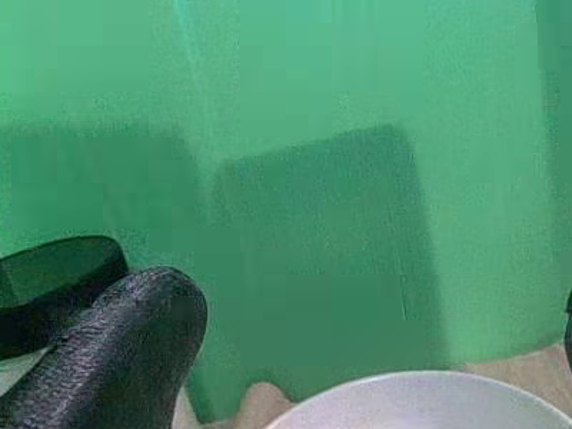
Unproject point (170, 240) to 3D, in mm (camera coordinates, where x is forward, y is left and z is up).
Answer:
(364, 70, -17)

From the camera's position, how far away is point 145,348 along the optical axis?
77 millimetres

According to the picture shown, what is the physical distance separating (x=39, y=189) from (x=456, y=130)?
24.9cm

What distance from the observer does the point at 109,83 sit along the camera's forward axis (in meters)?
0.338

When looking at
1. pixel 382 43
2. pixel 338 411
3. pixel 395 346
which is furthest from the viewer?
pixel 395 346

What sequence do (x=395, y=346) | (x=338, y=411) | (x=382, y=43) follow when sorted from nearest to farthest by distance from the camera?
(x=338, y=411)
(x=382, y=43)
(x=395, y=346)

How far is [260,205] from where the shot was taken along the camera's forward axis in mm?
356

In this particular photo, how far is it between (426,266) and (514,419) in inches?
5.24

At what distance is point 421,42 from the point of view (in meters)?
0.325

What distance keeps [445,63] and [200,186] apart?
0.520 ft

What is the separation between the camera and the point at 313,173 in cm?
34.9

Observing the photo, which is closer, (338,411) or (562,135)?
(338,411)

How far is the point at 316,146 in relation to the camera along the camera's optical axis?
0.345m

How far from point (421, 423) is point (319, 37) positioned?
0.694ft

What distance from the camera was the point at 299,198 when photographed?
354mm

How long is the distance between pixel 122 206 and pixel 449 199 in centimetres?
19.8

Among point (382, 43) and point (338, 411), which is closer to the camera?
point (338, 411)

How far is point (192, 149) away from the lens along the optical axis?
1.141 feet

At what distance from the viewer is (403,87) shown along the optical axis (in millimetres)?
333

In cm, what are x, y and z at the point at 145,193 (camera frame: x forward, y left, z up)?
(35.6, 8.3, 1.2)

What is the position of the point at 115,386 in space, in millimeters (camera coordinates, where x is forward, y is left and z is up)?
(69, 20, -20)

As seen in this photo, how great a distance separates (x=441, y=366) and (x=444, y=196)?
12.1cm

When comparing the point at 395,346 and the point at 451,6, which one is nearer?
the point at 451,6
